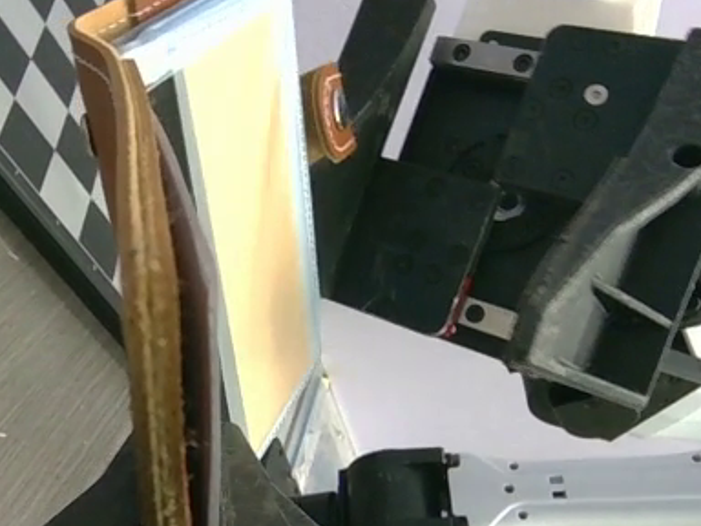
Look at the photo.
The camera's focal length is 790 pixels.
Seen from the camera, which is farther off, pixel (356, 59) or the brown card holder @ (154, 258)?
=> That's pixel (356, 59).
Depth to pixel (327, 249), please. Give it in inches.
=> About 10in.
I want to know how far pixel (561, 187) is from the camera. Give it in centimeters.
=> 25cm or so.
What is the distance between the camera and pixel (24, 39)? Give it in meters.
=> About 0.40m.
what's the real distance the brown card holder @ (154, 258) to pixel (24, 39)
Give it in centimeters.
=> Just about 38cm.
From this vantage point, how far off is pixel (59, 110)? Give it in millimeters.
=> Pixel (59, 110) sits about 421mm away.
